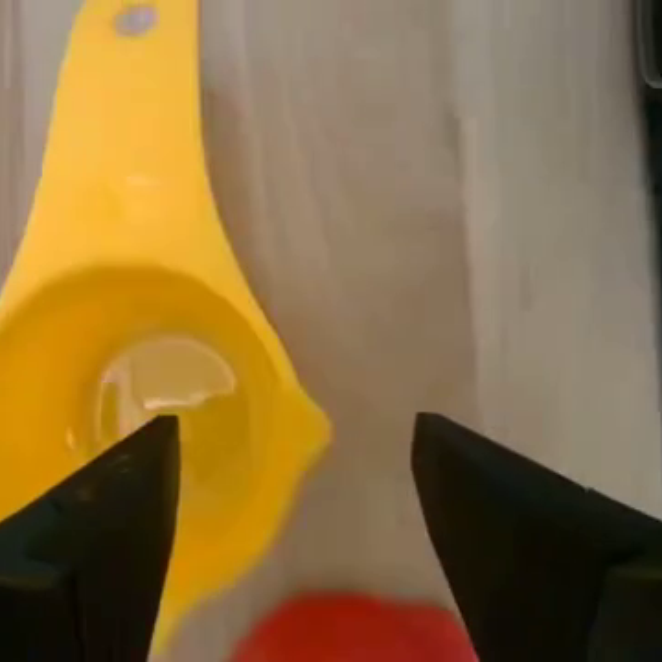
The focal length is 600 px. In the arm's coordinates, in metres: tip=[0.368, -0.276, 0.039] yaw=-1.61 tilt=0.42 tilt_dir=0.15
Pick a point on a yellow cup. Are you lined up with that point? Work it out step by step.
Yellow cup: pixel (127, 337)
Where the gripper would land: (307, 440)
Error right in the picture ~ -0.045 m
Error up in the picture ~ 0.022 m
Picture right, in the arm's axes = (cos(yaw), sin(yaw)) = (cos(-1.61), sin(-1.61)) = (-0.039, -0.999)
Picture up, in the arm's axes = (-sin(yaw), cos(yaw)) = (0.999, -0.039)
Move = error right * picture right + error up * picture up = -0.045 * (-0.039, -0.999) + 0.022 * (0.999, -0.039) = (0.024, 0.044) m
New position = tip + move = (0.368, -0.276) + (0.024, 0.044) = (0.392, -0.232) m
Distance to move = sqrt(0.024**2 + 0.044**2) = 0.050 m
Lined up (within 0.02 m)? 0.050 >= 0.02, so no
